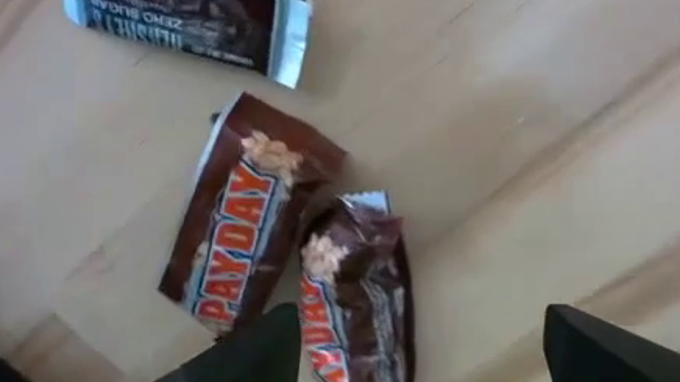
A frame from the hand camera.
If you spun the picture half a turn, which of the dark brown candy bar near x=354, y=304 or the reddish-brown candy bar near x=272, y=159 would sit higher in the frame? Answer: the dark brown candy bar
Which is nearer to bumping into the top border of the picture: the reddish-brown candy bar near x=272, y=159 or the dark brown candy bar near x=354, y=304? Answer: the reddish-brown candy bar
